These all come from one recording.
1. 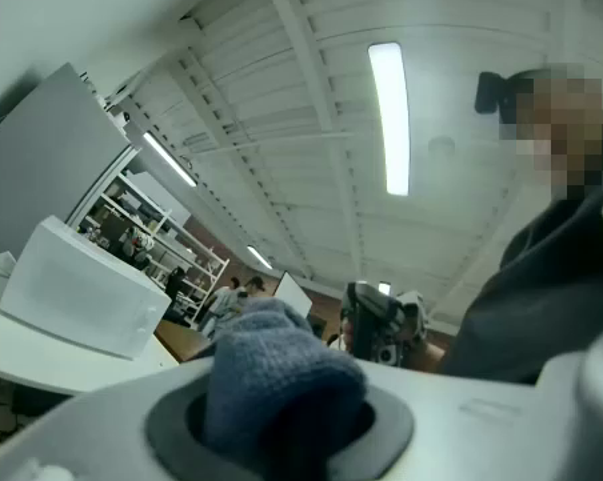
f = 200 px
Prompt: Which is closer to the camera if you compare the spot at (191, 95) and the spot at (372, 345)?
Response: The spot at (372, 345)

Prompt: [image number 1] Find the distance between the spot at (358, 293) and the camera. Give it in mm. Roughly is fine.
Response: 251 mm

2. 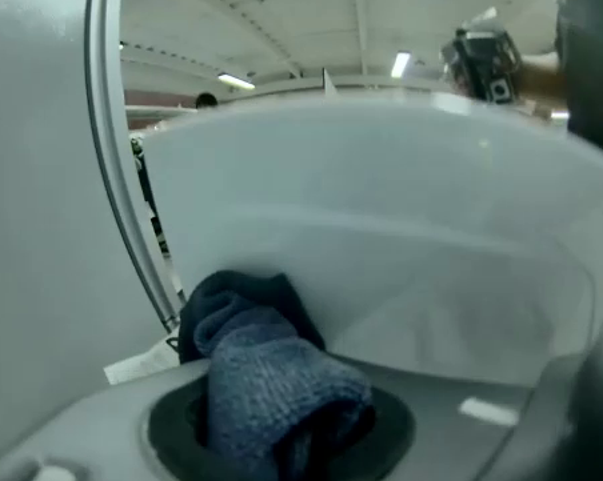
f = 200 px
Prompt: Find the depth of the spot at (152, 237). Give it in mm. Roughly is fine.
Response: 274 mm

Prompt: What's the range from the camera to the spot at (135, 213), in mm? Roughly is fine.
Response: 236 mm

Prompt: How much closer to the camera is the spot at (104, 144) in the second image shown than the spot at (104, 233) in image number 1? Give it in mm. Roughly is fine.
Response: 1600 mm

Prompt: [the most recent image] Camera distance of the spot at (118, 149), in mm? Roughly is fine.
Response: 191 mm

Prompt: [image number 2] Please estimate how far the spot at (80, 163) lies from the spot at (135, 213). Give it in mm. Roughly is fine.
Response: 108 mm

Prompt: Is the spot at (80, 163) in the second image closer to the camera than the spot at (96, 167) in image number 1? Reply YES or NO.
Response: YES

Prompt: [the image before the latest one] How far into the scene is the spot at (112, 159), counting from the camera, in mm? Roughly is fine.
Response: 605 mm

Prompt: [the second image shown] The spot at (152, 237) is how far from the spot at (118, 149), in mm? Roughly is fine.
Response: 148 mm

